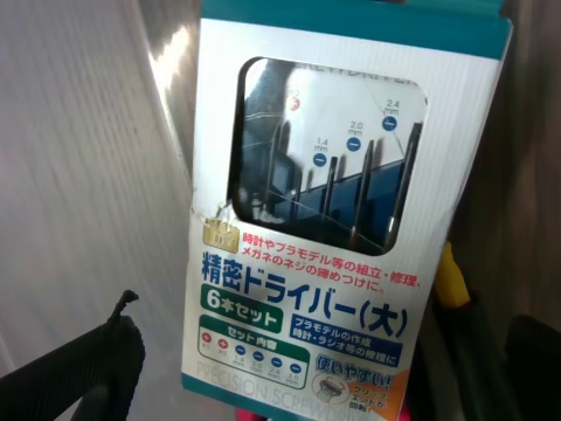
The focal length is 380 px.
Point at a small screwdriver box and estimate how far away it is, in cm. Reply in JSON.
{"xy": [345, 85], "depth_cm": 9.3}
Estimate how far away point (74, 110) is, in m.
0.159
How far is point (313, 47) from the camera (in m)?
0.092
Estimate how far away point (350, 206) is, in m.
0.101
